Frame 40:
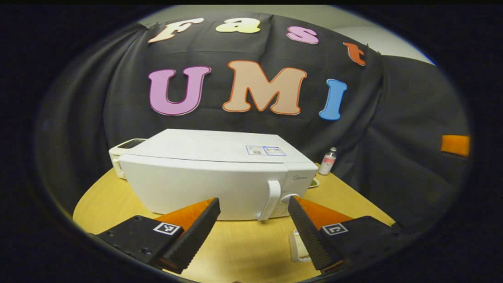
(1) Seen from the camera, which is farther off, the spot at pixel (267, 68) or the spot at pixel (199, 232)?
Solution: The spot at pixel (267, 68)
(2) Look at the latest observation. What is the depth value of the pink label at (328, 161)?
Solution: 24in
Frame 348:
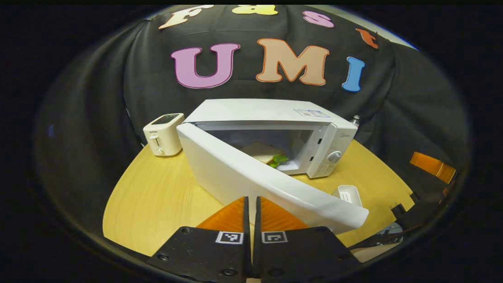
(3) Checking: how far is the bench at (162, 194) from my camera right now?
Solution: 14in
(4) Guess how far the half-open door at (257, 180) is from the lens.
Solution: 6in
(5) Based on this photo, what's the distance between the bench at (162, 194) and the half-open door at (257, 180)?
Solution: 14in
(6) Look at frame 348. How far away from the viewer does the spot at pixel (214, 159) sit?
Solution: 8in
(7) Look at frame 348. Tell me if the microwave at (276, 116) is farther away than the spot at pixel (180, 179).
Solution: No
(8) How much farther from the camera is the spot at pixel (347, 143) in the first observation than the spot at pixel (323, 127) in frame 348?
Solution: 12in
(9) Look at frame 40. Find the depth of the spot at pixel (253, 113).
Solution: 25in
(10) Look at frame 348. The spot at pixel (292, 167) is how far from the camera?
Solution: 16in
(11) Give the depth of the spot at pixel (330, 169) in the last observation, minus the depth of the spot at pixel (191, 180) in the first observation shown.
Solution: 7in
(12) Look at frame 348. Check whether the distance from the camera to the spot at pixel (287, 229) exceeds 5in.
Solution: No
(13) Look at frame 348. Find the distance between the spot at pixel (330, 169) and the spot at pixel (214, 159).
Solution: 14in
